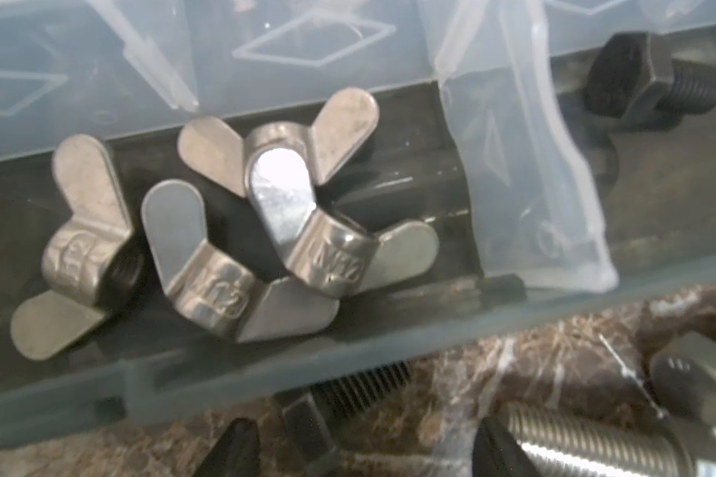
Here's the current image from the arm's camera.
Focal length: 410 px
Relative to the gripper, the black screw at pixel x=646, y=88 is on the right.
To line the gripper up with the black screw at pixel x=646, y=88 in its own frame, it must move 0.066 m up.
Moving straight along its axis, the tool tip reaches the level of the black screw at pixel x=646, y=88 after 0.048 m.
